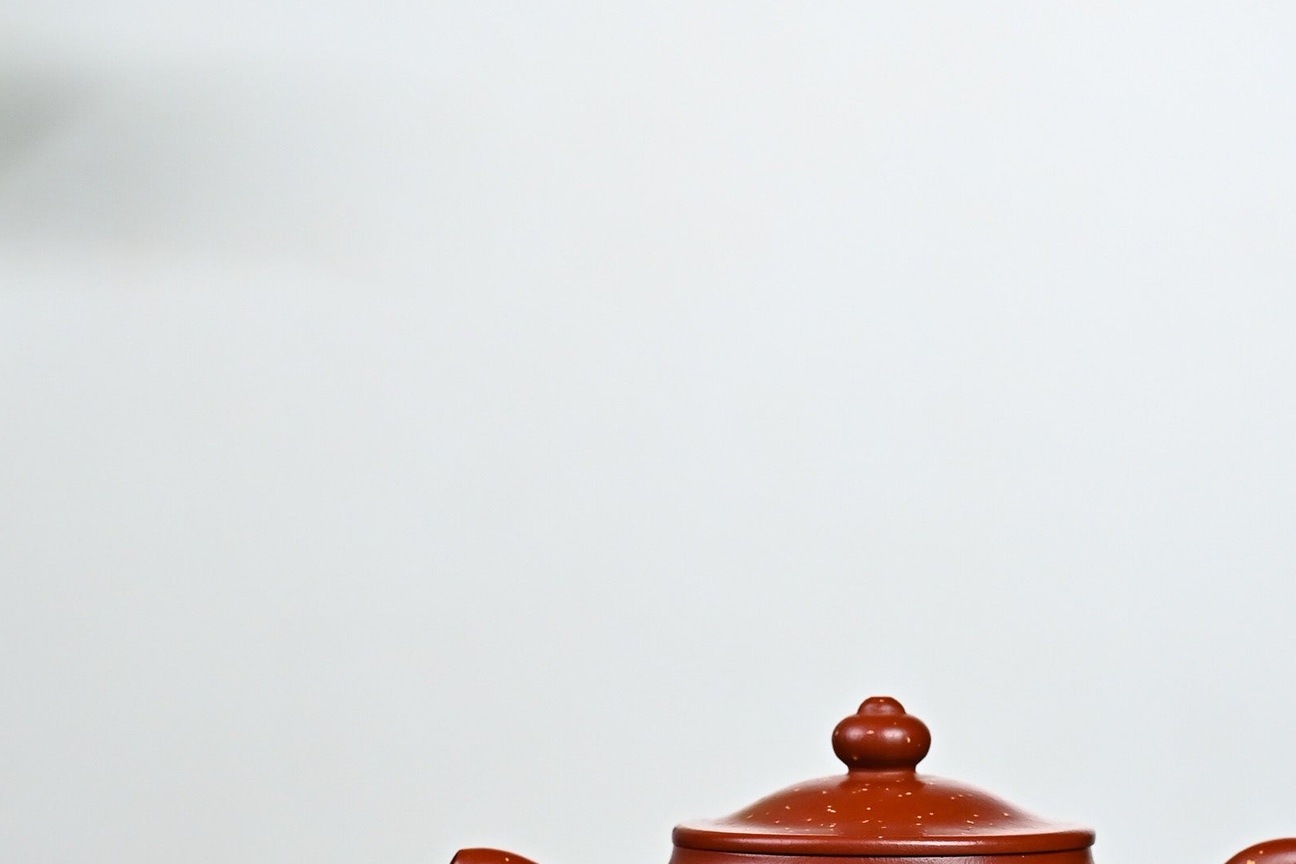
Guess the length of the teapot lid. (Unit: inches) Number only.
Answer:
2.5
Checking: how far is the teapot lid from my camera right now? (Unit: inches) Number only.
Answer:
30.6
